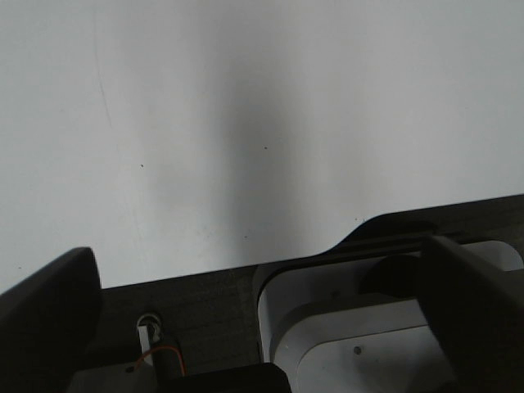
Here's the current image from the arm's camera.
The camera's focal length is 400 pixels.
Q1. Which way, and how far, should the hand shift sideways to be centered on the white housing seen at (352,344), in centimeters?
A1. 11.8 cm to the right or so.

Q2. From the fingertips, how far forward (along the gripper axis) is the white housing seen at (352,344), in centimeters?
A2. About 29.5 cm along the axis.

